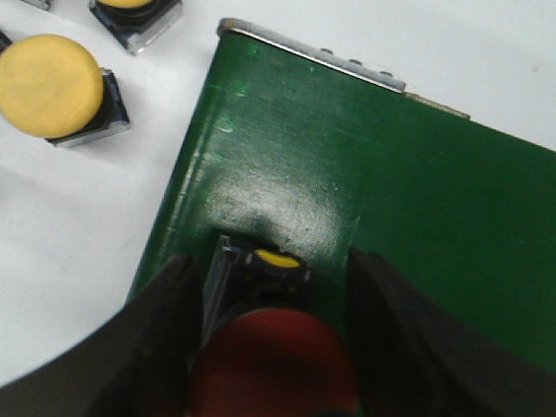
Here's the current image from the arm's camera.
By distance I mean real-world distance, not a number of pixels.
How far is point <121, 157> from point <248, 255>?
13.1 centimetres
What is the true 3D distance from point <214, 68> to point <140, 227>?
10.2 centimetres
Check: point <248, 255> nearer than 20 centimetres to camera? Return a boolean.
true
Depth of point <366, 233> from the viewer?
20.3 centimetres
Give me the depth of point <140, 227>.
25.5 centimetres
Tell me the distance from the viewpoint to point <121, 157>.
25.2 centimetres
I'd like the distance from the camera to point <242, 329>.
10.9 centimetres
